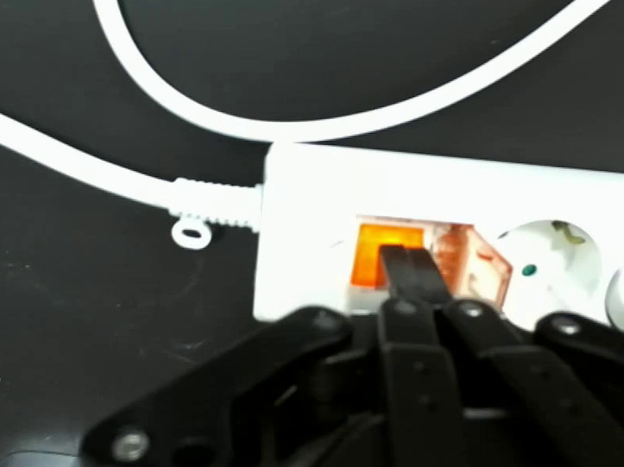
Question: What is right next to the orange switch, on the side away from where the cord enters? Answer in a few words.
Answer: a round power socket

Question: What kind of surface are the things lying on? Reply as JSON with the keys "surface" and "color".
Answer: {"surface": "smooth flat surface", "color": "black"}

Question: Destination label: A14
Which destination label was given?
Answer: The destination label given is A14.

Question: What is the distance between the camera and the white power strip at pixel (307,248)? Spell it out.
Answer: eighteen centimetres

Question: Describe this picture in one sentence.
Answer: A black robotic gripper reaches over the orange switch of a white power strip, with white cable lying nearby on a dark surface.

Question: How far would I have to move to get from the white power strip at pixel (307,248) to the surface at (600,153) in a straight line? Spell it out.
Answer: eleven centimetres

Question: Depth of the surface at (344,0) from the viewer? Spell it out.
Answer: eighteen centimetres

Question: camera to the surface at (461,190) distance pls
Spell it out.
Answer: eighteen centimetres

